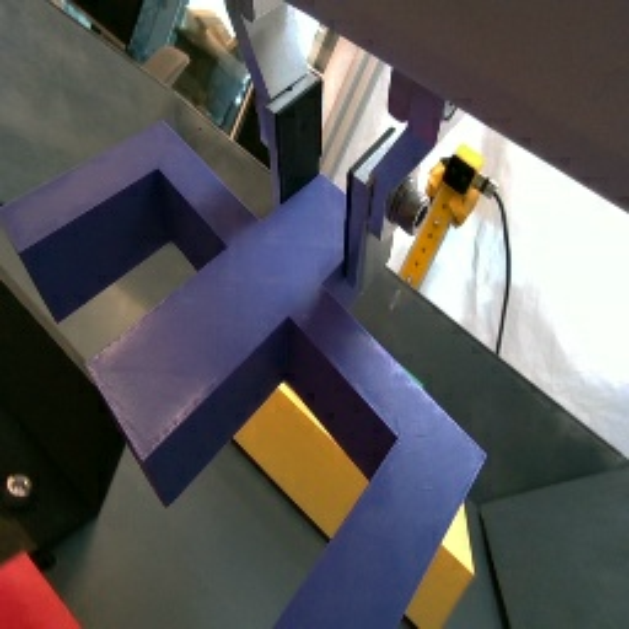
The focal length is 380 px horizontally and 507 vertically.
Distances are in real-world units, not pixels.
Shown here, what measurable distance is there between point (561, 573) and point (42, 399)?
0.445 metres

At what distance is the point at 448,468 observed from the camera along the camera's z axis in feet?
0.476

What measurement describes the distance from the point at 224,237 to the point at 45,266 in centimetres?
9.3

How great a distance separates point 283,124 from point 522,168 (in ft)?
1.719

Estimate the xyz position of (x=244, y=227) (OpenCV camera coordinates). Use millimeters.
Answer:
(-33, -34, 199)

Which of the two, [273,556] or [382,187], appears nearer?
[382,187]

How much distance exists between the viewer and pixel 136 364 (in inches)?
6.13

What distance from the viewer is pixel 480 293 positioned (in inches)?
23.79

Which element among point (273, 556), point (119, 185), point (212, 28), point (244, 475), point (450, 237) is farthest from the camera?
point (212, 28)

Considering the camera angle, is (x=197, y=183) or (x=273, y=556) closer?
(x=197, y=183)

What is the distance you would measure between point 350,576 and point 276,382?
8.3 cm

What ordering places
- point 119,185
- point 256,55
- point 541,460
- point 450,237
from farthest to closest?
1. point 450,237
2. point 541,460
3. point 119,185
4. point 256,55

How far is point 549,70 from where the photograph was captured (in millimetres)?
86

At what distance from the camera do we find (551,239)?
1.847ft

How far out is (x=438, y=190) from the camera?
0.594m

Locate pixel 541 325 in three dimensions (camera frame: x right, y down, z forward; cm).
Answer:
(34.6, 1.3, 56.2)

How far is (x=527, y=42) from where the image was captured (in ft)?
0.286

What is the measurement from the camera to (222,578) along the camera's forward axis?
0.214m

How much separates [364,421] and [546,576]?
1.093ft

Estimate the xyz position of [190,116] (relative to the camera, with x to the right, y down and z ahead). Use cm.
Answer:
(-20.1, -25.4, 65.6)

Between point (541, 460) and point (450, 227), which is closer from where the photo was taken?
point (541, 460)

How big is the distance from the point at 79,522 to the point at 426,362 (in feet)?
1.523

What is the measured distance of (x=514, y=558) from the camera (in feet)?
1.331
